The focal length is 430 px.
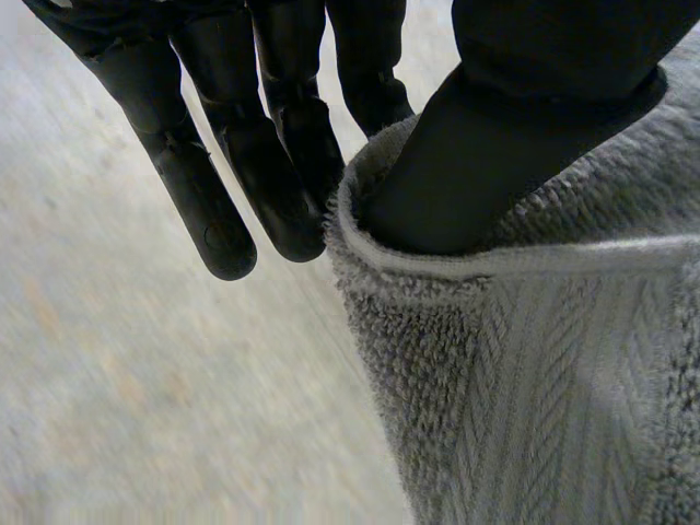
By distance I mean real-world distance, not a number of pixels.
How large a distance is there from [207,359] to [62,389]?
194mm

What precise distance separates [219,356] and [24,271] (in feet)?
0.997

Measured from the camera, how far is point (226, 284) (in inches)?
26.64

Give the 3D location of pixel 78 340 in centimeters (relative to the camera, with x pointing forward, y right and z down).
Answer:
(61.1, -39.1, 10.7)

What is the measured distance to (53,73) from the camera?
0.692 m

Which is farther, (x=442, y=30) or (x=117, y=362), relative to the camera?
(x=442, y=30)

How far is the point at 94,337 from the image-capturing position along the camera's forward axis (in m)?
0.616

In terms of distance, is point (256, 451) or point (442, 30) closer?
point (256, 451)

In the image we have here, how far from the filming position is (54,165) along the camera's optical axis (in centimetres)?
65.8

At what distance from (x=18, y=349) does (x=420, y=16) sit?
0.886 m

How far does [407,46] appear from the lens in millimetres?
846

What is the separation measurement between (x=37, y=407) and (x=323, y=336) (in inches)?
16.04

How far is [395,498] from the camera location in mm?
665

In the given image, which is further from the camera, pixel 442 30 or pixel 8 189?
pixel 442 30

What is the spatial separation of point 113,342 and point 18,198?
26.3 centimetres

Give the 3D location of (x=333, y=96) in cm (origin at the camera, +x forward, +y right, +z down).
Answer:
(80.2, -3.4, -31.7)

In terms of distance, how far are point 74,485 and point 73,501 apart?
0.020 meters

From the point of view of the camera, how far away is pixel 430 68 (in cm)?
84.7

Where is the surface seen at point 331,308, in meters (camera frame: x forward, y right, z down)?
(0.711, -0.032, 0.071)

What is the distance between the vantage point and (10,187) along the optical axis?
2.091 ft

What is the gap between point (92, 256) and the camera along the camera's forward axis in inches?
25.24
